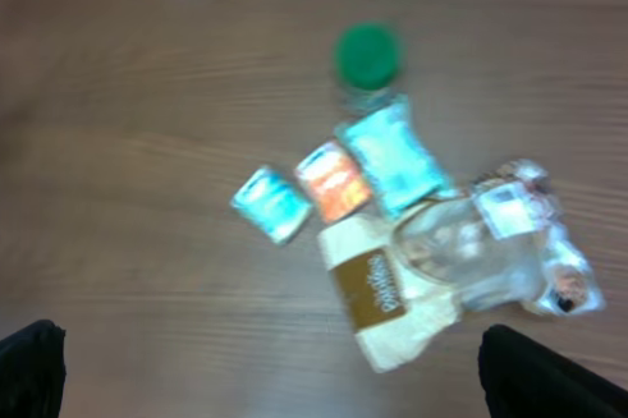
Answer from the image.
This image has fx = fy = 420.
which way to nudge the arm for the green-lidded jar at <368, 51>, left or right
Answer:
right
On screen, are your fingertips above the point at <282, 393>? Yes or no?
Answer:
yes
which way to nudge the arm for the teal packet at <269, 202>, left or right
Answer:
left
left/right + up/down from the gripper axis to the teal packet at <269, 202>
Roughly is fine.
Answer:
1 in left, 5 in down
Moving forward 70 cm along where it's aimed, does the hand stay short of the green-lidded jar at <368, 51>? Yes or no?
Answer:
no
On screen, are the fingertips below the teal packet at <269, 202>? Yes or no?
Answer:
yes
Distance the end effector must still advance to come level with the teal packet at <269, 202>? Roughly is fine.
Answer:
13 in
